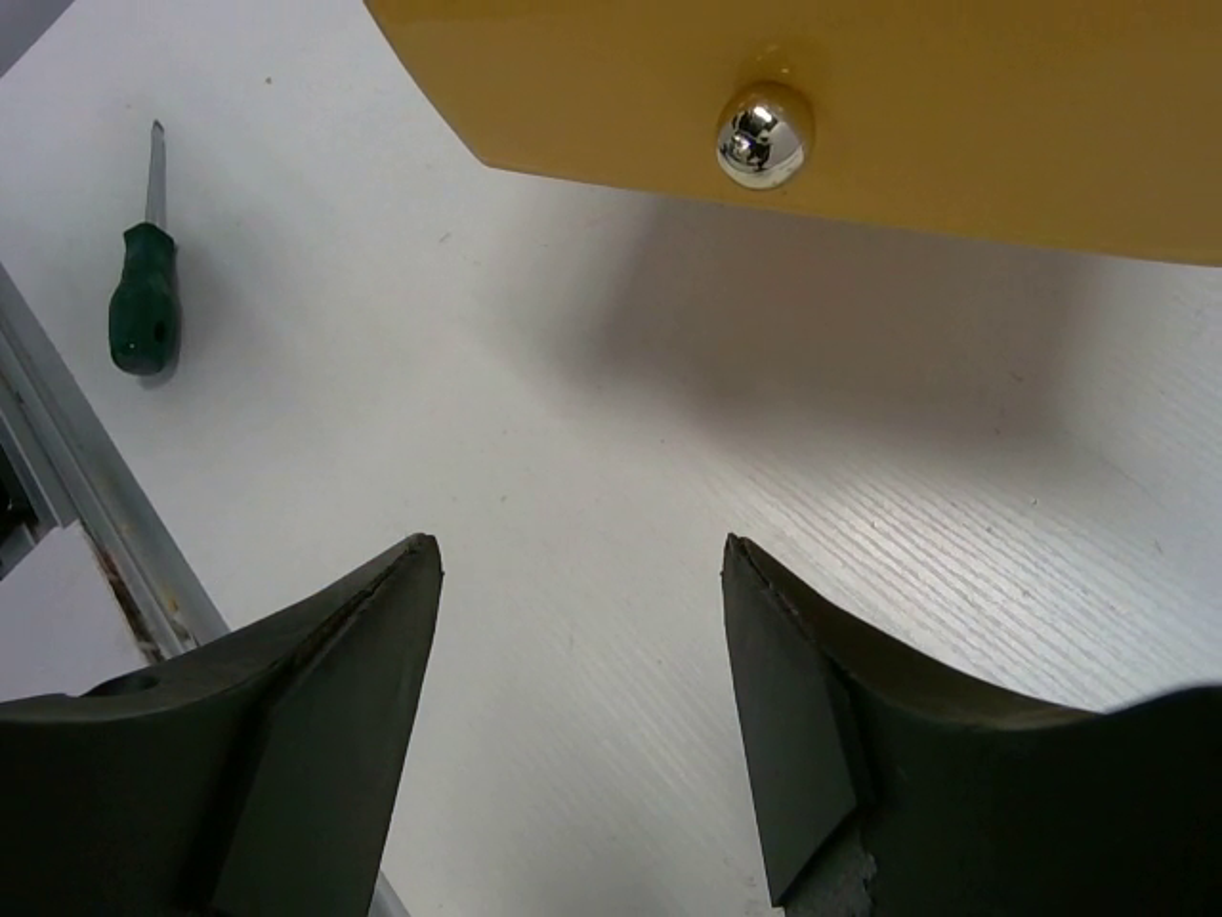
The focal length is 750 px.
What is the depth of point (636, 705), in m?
0.275
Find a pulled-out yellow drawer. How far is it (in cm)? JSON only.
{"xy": [1045, 123], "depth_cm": 14.7}
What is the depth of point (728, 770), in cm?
25.8
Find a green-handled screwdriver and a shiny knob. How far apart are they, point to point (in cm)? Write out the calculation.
Green-handled screwdriver: at (146, 316), depth ~ 39.5 cm
Shiny knob: at (766, 134), depth ~ 16.5 cm
Difference in the image plane ~ 28.3 cm
Depth difference = 39.5 - 16.5 = 23.0 cm
Total distance = sqrt(difference in the image plane**2 + depth difference**2) = sqrt(28.3**2 + 23.0**2) = 36.5 cm
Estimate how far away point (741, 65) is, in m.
0.164
